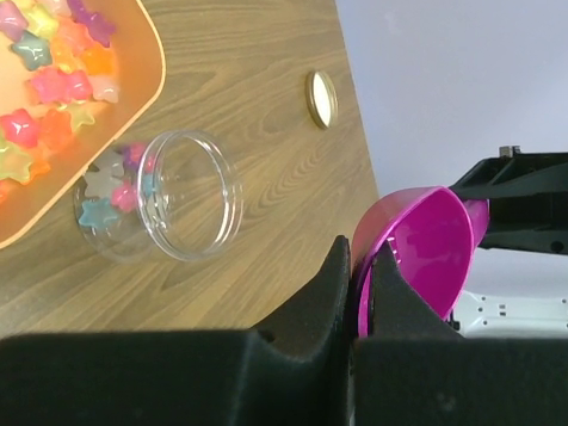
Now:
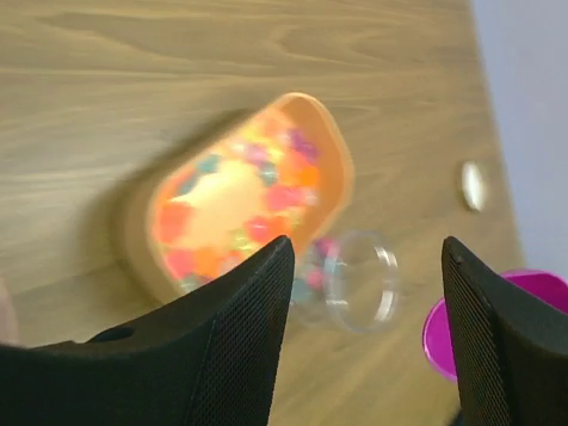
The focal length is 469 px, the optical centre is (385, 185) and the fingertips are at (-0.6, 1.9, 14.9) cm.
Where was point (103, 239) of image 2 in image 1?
out of view
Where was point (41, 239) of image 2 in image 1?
out of view
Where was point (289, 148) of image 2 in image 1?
[64, 17]
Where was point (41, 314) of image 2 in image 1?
out of view
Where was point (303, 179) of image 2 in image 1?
[92, 64]
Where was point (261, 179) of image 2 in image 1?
[21, 58]
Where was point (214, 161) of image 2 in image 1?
out of view
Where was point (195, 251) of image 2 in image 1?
out of view
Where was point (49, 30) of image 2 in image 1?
out of view
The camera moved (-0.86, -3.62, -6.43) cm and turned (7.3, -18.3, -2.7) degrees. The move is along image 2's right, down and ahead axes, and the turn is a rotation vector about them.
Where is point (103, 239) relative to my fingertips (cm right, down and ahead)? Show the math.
Same point in image 1: out of view, so can't triangulate
Estimated depth ≈ 26.9 cm
Right of the camera = (x − centre x) × depth / focal length = (103 − 385) × 26.9 / 469 = -16.2 cm
Down from the camera = (y − centre y) × depth / focal length = (239 − 185) × 26.9 / 469 = 3.1 cm
Offset = (right, down, depth) − fingertips = (-16.2, 3.1, 26.9) − (-0.6, 1.9, 14.9) = (-15.6, 1.2, 12.0) cm
Between the fingers? no
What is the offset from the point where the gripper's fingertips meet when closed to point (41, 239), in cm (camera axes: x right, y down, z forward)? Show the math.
Same point in image 1: out of view, so can't triangulate
Estimated depth ≈ 24.3 cm
Right of the camera ≈ -18.1 cm
Down from the camera ≈ 2.8 cm
Offset = (right, down, depth) − fingertips = (-18.1, 2.8, 24.3) − (-0.6, 1.9, 14.9) = (-17.5, 0.9, 9.4) cm
Between the fingers? no
